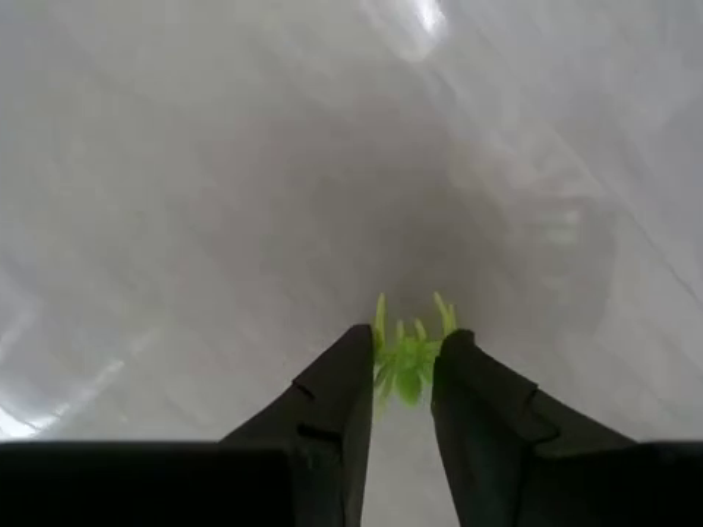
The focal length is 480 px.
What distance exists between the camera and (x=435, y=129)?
9.6 centimetres

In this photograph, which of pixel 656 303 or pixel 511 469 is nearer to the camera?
pixel 511 469

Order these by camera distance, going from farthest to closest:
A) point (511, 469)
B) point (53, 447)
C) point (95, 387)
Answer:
point (95, 387) > point (511, 469) > point (53, 447)

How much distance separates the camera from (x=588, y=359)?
0.349 feet

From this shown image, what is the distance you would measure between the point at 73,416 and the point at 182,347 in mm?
35

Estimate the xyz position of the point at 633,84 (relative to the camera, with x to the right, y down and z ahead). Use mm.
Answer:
(56, -36, 93)

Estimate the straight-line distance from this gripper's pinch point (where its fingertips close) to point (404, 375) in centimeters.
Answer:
0.9

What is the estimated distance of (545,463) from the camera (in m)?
0.05

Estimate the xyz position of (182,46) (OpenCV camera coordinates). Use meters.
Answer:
(-0.033, -0.043, 0.094)

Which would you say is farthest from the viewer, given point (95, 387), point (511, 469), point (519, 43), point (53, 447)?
point (95, 387)

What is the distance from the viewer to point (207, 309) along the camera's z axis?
110mm

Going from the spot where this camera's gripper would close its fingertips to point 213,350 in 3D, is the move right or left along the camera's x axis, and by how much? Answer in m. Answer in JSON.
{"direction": "left", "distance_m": 0.046}

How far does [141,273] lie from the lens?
109 millimetres

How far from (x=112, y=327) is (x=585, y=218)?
110 mm

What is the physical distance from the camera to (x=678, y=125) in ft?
0.31

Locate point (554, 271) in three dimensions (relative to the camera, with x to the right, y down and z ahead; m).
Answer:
(0.044, 0.002, 0.102)

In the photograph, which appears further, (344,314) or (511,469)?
(344,314)

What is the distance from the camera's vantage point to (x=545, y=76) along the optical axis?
3.67 inches

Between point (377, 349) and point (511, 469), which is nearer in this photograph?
point (511, 469)

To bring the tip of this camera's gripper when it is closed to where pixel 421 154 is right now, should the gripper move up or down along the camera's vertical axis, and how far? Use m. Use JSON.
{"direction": "up", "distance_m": 0.041}

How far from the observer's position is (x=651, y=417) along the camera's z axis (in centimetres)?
10.9

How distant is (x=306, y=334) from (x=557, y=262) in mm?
58

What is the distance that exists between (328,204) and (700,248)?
0.08 m

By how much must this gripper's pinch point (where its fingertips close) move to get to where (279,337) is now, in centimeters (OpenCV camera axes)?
(-3.0, -0.2, 0.2)

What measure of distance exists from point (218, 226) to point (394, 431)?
0.217ft

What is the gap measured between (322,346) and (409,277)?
26mm

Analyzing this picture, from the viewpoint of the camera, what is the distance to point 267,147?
0.322 ft
